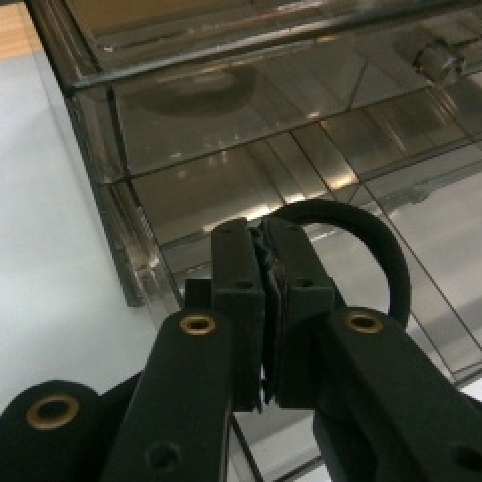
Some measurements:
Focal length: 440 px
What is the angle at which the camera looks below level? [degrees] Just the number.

57

